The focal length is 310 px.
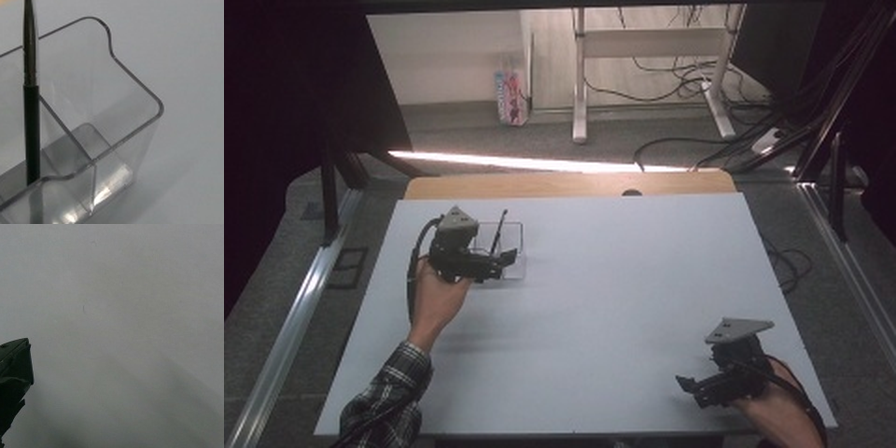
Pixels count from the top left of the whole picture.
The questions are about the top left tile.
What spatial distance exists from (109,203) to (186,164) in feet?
0.208

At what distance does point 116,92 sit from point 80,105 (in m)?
0.048

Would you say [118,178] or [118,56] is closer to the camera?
[118,178]

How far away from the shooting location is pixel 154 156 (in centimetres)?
23.0

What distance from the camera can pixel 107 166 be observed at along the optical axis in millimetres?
144

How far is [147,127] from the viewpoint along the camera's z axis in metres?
0.142

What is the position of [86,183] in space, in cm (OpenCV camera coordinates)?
(-1.2, 3.2, 14.1)

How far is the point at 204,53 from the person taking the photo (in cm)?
29.4

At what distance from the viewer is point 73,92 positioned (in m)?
0.197

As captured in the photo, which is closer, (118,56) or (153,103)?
(153,103)

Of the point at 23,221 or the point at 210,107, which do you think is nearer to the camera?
the point at 23,221

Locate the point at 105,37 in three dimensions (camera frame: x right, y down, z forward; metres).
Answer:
(-0.004, -0.038, 0.157)

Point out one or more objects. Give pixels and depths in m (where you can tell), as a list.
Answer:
- clear plastic organiser box [126,93]
- thin black brush [32,103]: 0.146 m

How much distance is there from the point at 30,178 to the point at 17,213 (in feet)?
0.182

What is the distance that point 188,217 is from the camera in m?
0.206

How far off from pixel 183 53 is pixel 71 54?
0.154m

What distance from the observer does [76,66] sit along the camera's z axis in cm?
17.9

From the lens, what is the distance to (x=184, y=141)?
0.782ft
